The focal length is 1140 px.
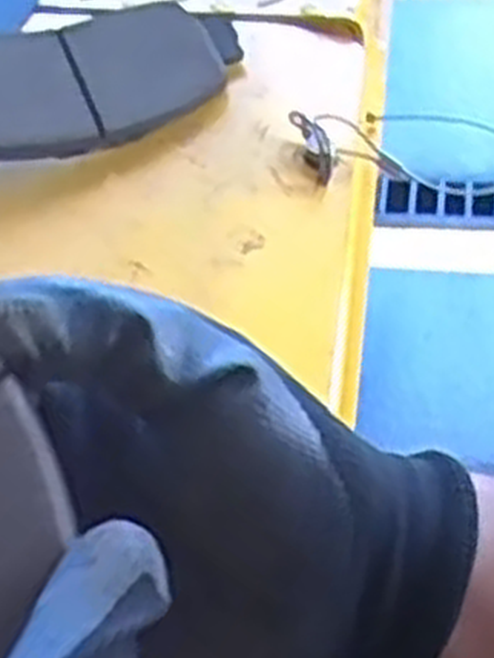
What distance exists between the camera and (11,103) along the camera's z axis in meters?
0.449

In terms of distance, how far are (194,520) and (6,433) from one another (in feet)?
0.169

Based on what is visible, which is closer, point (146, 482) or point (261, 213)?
point (146, 482)

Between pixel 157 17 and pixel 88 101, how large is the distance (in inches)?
2.21

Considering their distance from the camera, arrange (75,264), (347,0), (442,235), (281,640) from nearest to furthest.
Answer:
(281,640)
(75,264)
(347,0)
(442,235)

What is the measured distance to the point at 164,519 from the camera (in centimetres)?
28.8

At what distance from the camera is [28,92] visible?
0.452 meters

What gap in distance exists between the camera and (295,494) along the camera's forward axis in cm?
28.6

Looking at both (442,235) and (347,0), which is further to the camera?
(442,235)

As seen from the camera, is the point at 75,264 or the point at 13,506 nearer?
the point at 13,506

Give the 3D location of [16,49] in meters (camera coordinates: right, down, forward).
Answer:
(-0.091, -0.111, 0.459)

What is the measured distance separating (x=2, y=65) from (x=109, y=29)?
4.8 cm

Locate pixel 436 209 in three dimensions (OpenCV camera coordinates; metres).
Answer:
(0.350, -0.221, 2.089)

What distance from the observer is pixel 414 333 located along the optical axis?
1.866 m

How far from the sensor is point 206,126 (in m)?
0.469

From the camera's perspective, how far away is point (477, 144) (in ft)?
7.266

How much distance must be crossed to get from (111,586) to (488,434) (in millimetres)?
1608

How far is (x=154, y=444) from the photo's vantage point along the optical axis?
0.282 meters

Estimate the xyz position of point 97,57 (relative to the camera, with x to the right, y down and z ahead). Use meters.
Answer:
(-0.060, -0.110, 0.464)

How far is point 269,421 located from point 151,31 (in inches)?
9.78

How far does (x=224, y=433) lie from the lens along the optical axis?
0.282 m

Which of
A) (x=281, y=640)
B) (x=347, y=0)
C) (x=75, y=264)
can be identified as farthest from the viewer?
(x=347, y=0)

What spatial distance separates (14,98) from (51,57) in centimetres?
2.5
